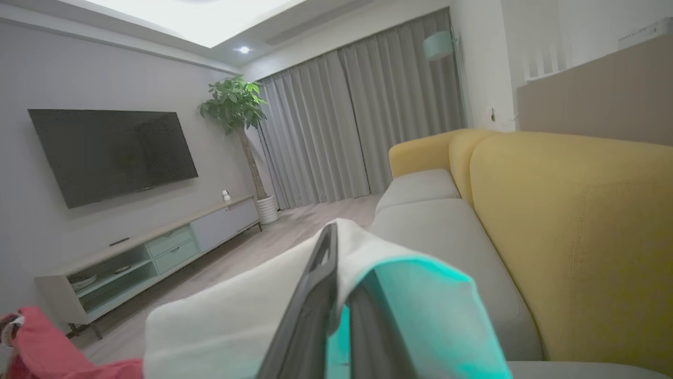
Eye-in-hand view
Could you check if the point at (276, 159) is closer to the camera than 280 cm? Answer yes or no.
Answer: No.
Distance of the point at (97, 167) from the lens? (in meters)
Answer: 2.021
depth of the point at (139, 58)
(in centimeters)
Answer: 255.3
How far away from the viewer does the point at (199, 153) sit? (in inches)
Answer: 120.5
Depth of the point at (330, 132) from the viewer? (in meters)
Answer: 3.847
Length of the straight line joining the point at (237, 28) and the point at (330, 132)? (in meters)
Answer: 1.693
